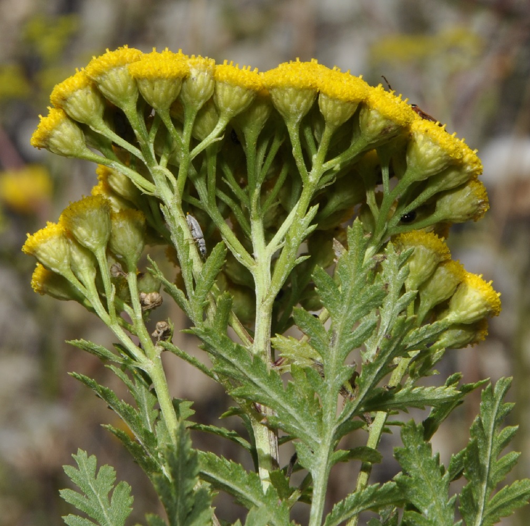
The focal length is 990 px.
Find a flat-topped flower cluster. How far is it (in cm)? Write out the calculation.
Location: (259, 177)
Edge pixels: (33, 139), (481, 215)
Size in pixels = sqrt((481 - 33)^2 + (215 - 139)^2) = 454 px
Physical size: about 5.1 cm
Depth = focal length * physical size / size in pixels = 990 * 5.1 / 454 = 11.1 cm
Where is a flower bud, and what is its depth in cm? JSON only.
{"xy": [127, 237], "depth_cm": 11.1}
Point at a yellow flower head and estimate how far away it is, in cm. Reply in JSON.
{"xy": [293, 87], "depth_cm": 10.5}
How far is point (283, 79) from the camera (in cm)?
10.5
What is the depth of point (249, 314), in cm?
11.9
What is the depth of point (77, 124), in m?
0.112
